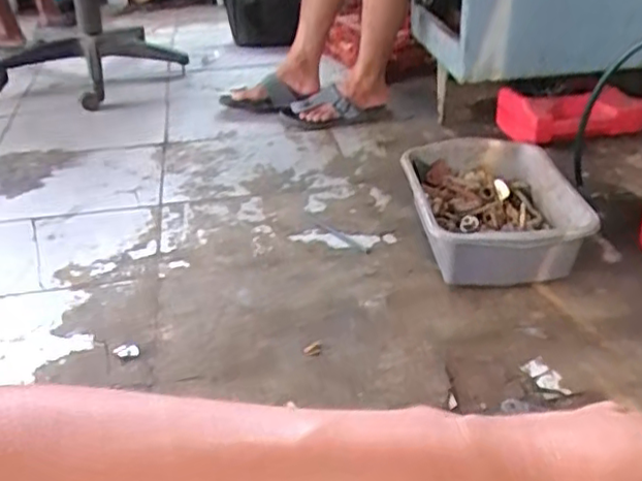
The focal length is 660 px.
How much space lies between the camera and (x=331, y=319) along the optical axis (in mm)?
973

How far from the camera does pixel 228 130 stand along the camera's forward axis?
1.379 metres

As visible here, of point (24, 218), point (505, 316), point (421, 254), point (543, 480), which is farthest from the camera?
point (24, 218)

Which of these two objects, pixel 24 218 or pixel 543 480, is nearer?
pixel 543 480

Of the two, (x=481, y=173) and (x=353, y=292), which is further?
(x=481, y=173)

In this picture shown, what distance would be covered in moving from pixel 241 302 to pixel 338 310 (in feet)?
0.492

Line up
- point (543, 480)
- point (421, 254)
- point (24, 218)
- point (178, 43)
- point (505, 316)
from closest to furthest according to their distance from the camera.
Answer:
point (543, 480) < point (505, 316) < point (421, 254) < point (24, 218) < point (178, 43)

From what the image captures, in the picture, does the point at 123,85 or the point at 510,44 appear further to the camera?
the point at 123,85

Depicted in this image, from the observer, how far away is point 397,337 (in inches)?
36.92

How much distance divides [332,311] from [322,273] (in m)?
0.086

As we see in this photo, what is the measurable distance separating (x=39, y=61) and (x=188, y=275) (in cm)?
62.4

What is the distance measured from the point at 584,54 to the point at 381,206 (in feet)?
1.471

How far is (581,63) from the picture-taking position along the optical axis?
117.8 cm

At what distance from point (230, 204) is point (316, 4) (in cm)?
39.4

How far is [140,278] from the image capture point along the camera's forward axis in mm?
1048

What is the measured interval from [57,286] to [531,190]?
78.0 centimetres

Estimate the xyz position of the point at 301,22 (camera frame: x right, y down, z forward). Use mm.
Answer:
(-35, -398, 1205)

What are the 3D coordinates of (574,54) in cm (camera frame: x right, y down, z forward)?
(44.6, -32.8, 116.4)

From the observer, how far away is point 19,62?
133.1 cm

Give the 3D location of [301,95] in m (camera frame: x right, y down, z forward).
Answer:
(-0.040, -0.302, 1.376)

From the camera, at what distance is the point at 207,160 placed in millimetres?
1306

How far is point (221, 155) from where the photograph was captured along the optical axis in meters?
1.324

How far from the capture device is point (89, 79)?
1.275 m
